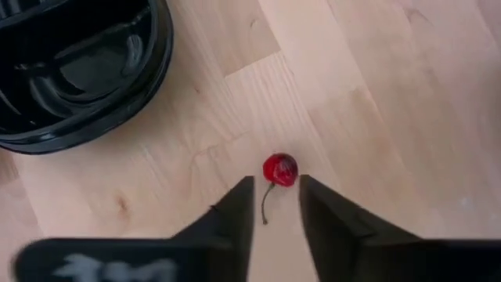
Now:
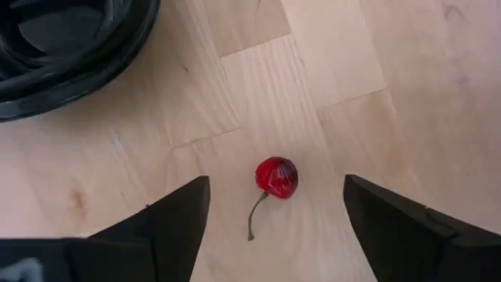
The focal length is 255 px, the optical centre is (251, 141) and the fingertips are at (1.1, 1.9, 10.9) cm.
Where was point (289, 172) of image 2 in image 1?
[289, 164]
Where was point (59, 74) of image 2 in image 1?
[101, 111]
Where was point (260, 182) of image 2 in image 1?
[267, 175]
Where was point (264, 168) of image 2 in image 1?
[269, 163]
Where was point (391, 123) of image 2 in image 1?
[373, 114]
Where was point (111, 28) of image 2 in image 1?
[139, 70]
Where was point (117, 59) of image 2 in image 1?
[146, 92]
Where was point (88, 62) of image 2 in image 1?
[123, 97]
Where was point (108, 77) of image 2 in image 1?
[138, 108]
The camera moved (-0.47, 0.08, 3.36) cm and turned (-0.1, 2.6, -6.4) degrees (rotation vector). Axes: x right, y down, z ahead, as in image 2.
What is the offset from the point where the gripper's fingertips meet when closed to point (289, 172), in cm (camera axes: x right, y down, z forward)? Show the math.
In image 1: (289, 164)
Lens distortion: small
Without the rotation = (289, 164) rotated by (0.1, -2.6, 6.4) degrees = (275, 167)
Parallax in x = 275 - 289 = -14 px
Pixels from centre = 275 - 251 = 24 px
Depth = (focal length * move right - pixels from centre * move ahead) / parallax = (255 * (-0.47) - 24 * 3.36) / (-14) = (-119.85 - 80.64) / (-14) = -200.49 / (-14) = 14.3 cm
Right of the camera = (x - centre x) * depth / focal length = (289 - 251) * 14.3 / 255 = 2.1 cm
Down from the camera = (y - centre y) * depth / focal length = (172 - 141) * 14.3 / 255 = 1.7 cm
From the fingertips = (right, down, depth) - fingertips = (2.1, 1.7, 14.3) - (1.1, 1.9, 10.9) = (1.0, -0.2, 3.4) cm
Is that point where the fingertips would close? no
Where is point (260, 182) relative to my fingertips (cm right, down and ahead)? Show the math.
In image 1: (267, 175)
Lens distortion: small
Without the rotation = (267, 175) rotated by (0.1, -2.6, 6.4) degrees = (252, 175)
Parallax in x = 252 - 260 = -8 px, too small to triangulate
Depth ≈ 14.6 cm
Right of the camera = (x - centre x) * depth / focal length = (260 - 251) * 14.6 / 255 = 0.5 cm
Down from the camera = (y - centre y) * depth / focal length = (182 - 141) * 14.6 / 255 = 2.3 cm
From the fingertips = (right, down, depth) - fingertips = (0.5, 2.3, 14.6) - (1.1, 1.9, 10.9) = (-0.6, 0.4, 3.7) cm
Is that point where the fingertips would close? no
